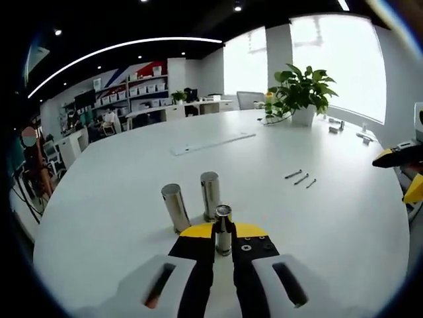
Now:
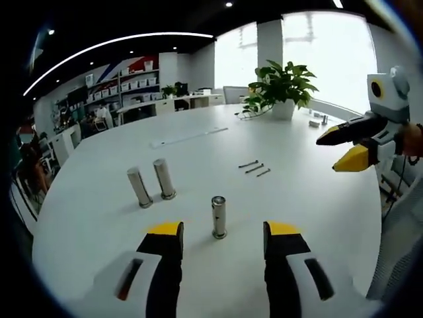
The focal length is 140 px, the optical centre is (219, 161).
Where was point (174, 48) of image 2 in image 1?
[183, 53]
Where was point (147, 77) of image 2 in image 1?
[156, 83]
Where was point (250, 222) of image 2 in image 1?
[313, 241]
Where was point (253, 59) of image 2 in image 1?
[263, 64]
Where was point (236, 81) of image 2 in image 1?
[247, 87]
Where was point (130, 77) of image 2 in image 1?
[138, 82]
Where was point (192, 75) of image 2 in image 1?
[202, 80]
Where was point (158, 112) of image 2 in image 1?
[168, 117]
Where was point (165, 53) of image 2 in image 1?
[174, 59]
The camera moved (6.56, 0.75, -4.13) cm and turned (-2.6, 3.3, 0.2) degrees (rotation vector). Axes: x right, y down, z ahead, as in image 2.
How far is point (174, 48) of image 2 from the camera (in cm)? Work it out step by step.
In image 1: (183, 53)
Lens distortion: too large to triangulate
Depth ~ 387.1 cm
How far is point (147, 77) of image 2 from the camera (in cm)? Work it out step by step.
In image 1: (156, 83)
Lens distortion: too large to triangulate
Depth ~ 388.7 cm
